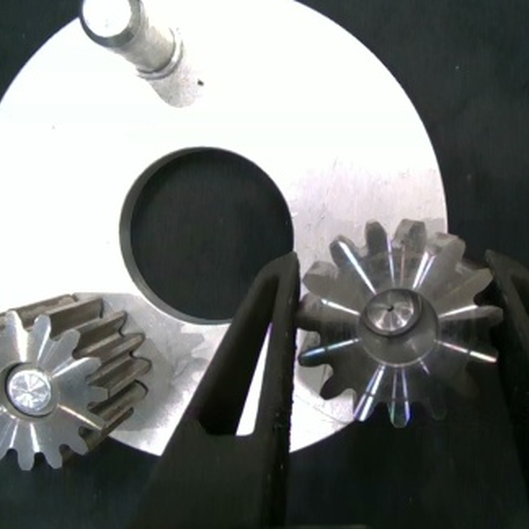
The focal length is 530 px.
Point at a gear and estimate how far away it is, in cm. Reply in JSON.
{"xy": [397, 319], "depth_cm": 10.2}
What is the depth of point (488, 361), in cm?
10.5
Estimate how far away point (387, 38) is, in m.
0.15
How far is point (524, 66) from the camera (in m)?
0.15
